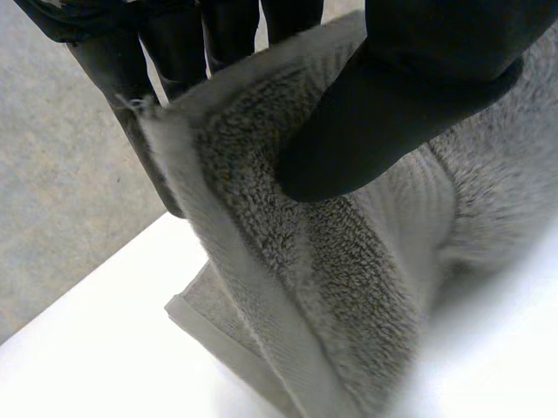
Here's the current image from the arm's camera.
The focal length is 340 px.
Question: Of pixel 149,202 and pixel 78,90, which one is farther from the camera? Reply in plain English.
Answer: Pixel 149,202 is further away.

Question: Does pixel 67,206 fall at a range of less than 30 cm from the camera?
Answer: No

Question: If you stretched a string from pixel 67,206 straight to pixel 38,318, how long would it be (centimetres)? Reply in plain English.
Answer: About 18.6 cm, straight-line.

